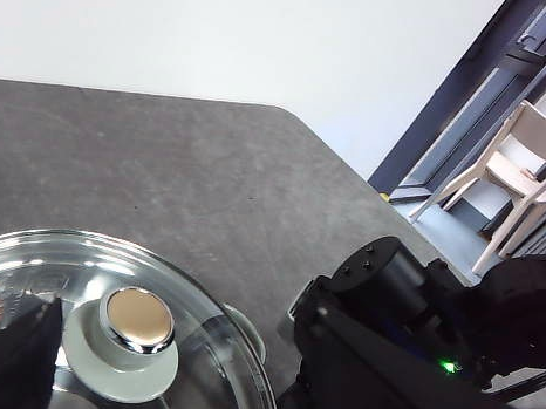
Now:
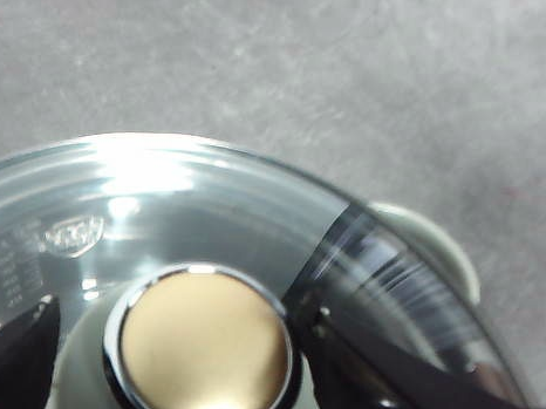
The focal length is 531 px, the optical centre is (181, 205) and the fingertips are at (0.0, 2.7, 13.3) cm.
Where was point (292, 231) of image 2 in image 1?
[178, 310]
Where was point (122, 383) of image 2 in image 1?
[108, 319]
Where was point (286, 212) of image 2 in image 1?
[175, 298]
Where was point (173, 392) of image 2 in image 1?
[128, 326]
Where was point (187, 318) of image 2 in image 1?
[135, 305]
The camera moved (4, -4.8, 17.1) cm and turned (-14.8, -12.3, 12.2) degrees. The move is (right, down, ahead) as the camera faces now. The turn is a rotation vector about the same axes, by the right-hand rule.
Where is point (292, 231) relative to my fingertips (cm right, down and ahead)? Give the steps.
In image 1: (178, 310)
Lens distortion: small
Corrected for the turn = (178, 310) rotated by (14.8, 12.3, -12.2) degrees = (300, 159)
Disparity in y = 159 - 231 = -72 px
Pixels from centre = 159 - 205 = -46 px
Depth = (focal length * move down - pixels from centre * move ahead) / disparity = (531 * (-4.8) - (-46) * 17.1) / (-72) = (-2548.8 - (-786.6)) / (-72) = -1762.2 / (-72) = 24.5 cm
Right of the camera = (x - centre x) * depth / focal length = (292 - 181) * 24.5 / 531 = 5.1 cm
Down from the camera = (y - centre y) * depth / focal length = (231 - 205) * 24.5 / 531 = 1.2 cm
From the fingertips = (right, down, depth) - fingertips = (5.1, 1.2, 24.5) - (0.0, 2.7, 13.3) = (5.1, -1.5, 11.2) cm
If I closed now, would that point be between the fingertips? no
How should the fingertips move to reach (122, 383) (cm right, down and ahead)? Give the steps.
In image 1: (108, 319)
Lens distortion: small
Corrected for the turn = (108, 319) rotated by (14.8, 12.3, -12.2) degrees = (233, 181)
Disparity in y = 181 - 383 = -202 px
Pixels from centre = 181 - 205 = -24 px
Depth = (focal length * move down - pixels from centre * move ahead) / disparity = (531 * (-4.8) - (-24) * 17.1) / (-202) = (-2548.8 - (-410.4)) / (-202) = -2138.4 / (-202) = 10.6 cm
Right of the camera = (x - centre x) * depth / focal length = (122 - 181) * 10.6 / 531 = -1.2 cm
Down from the camera = (y - centre y) * depth / focal length = (383 - 205) * 10.6 / 531 = 3.6 cm
From the fingertips = (right, down, depth) - fingertips = (-1.2, 3.6, 10.6) - (0.0, 2.7, 13.3) = (-1.2, 0.9, -2.7) cm
If I closed now, would that point be between the fingertips? maybe
